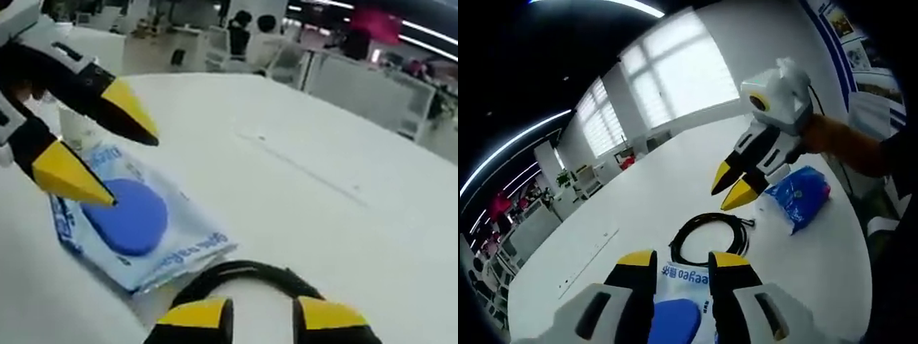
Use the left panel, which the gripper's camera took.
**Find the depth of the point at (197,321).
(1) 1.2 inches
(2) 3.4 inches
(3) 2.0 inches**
(2)

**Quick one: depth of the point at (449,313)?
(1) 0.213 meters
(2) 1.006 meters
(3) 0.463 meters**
(1)

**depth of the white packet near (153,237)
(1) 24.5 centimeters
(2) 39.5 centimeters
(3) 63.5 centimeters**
(1)

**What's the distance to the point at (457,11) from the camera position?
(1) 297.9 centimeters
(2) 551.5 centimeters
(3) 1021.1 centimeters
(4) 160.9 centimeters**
(1)

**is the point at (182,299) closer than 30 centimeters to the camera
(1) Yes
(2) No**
(1)

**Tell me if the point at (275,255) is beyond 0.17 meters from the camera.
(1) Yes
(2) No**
(1)

